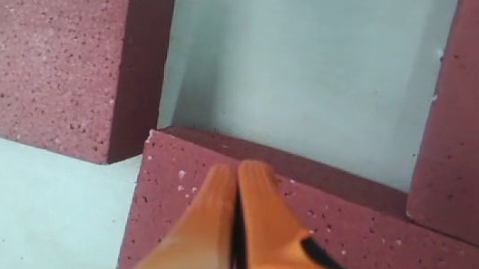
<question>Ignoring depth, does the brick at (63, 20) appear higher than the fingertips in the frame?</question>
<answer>Yep.</answer>
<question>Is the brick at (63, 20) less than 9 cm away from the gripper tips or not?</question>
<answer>Nope.</answer>
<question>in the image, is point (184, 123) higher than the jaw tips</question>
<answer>Yep.</answer>
